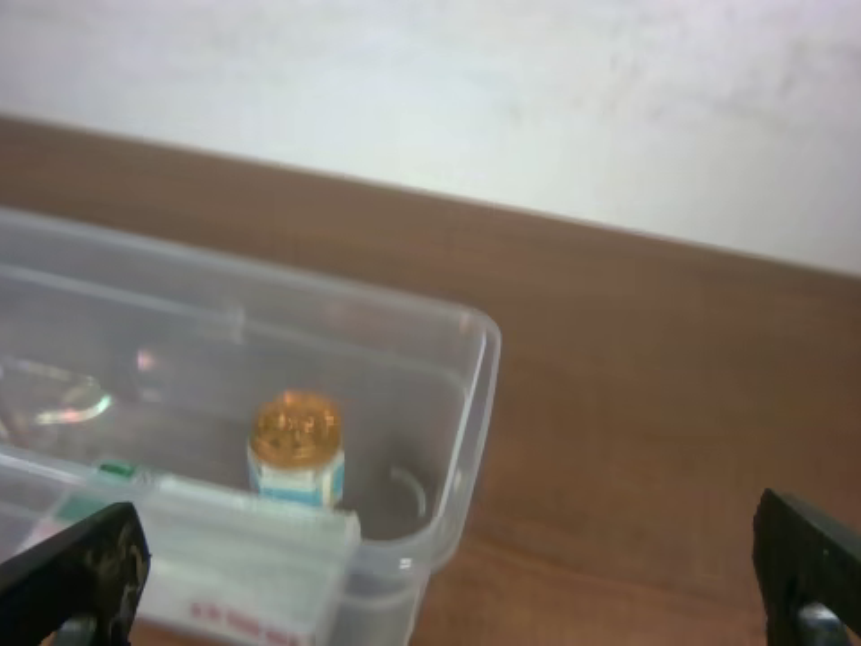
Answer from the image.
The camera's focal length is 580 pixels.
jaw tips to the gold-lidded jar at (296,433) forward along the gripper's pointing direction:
13.6 centimeters
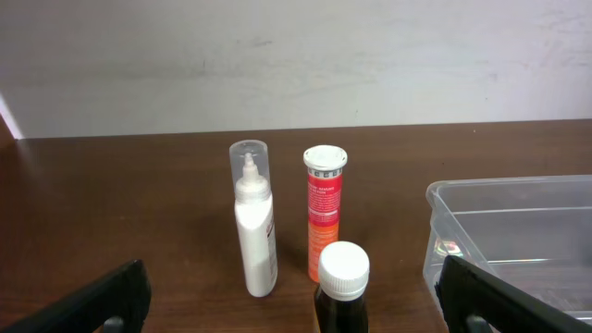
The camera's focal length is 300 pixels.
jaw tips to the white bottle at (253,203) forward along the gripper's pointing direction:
13.5 centimeters
